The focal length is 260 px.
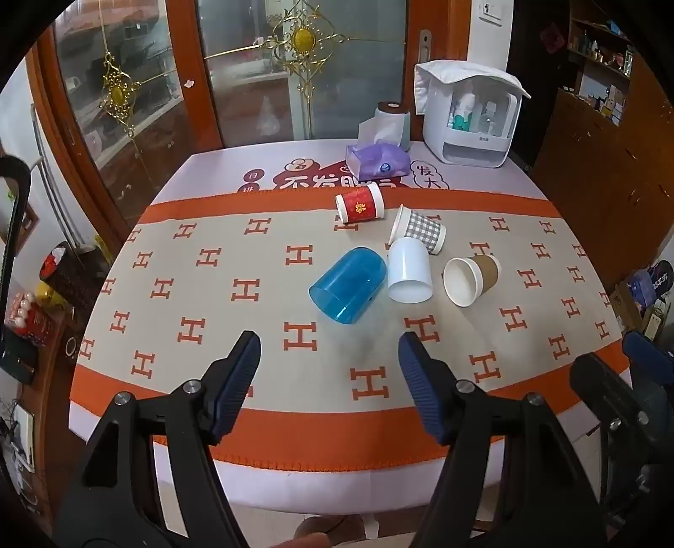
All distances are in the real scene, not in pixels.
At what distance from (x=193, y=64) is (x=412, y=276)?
836 mm

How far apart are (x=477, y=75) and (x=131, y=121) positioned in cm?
116.4

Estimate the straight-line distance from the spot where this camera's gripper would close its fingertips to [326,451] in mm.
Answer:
227

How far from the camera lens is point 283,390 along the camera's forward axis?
307 mm

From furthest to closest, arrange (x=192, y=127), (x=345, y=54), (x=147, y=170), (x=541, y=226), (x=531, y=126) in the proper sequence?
(x=531, y=126)
(x=147, y=170)
(x=192, y=127)
(x=345, y=54)
(x=541, y=226)

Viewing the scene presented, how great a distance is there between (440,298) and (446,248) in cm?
11.7

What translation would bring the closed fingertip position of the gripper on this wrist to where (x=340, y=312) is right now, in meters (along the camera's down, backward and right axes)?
(0.029, -0.223, 0.013)

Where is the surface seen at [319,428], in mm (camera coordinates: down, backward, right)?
(201, -275, -14)

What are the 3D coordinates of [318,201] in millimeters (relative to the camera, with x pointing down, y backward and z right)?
(-139, -547, -26)

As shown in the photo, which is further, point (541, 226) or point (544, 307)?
point (541, 226)

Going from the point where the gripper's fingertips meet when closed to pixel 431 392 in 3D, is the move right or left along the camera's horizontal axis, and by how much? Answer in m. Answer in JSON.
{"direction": "right", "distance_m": 0.035}

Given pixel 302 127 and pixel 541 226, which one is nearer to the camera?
pixel 541 226

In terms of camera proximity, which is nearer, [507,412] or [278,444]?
[507,412]

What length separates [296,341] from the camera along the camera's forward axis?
13.88 inches

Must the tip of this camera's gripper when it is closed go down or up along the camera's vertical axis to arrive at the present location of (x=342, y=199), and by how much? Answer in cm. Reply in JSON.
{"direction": "up", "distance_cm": 15.6}

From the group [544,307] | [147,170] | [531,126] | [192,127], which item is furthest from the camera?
[531,126]

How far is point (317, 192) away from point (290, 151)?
0.246 meters

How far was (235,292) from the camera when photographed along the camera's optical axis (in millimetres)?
405

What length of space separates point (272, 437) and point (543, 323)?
0.473 metres

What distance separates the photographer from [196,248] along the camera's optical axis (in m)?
0.470

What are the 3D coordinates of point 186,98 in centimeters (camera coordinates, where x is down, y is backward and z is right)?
(-53.6, -60.4, -46.1)

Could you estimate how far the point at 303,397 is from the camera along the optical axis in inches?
11.88

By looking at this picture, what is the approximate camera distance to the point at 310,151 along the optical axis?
0.709 m

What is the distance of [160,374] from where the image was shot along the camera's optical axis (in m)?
0.310

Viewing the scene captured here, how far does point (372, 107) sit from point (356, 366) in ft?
2.543

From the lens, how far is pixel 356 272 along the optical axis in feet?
1.192

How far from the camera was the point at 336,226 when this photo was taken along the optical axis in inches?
19.57
